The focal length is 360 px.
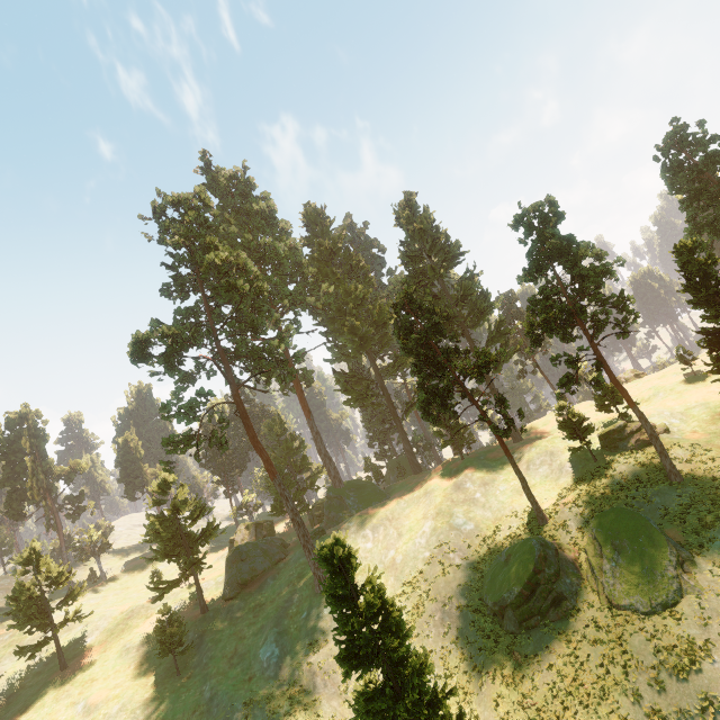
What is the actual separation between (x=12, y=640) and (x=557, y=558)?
6663cm

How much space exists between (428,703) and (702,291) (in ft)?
95.8

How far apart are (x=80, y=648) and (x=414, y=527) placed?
42033mm

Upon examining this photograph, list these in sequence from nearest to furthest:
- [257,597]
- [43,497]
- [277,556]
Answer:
1. [257,597]
2. [277,556]
3. [43,497]

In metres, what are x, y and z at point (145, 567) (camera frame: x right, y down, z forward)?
(-38.99, 37.76, 65.50)

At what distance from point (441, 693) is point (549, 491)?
23510mm

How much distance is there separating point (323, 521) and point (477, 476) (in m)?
24.9

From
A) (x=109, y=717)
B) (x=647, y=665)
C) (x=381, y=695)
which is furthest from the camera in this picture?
(x=109, y=717)

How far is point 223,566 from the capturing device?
180ft

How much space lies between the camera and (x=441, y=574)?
3231 centimetres

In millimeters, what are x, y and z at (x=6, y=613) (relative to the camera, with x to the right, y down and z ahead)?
(-37562, 26932, 38219)

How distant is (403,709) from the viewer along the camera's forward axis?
15.5 metres

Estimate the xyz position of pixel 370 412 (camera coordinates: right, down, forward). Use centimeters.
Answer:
(208, 1018, 7006)

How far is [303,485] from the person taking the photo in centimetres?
7425

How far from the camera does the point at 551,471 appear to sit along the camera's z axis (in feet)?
121

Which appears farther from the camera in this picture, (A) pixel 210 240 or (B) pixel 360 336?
(B) pixel 360 336

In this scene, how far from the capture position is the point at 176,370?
1523 inches

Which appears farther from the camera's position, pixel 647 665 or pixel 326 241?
pixel 326 241

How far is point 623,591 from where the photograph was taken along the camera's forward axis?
71.4ft

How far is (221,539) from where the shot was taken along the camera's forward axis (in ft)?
242

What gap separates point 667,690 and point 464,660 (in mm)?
12546

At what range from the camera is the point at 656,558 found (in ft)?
70.5

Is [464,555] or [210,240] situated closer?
[464,555]
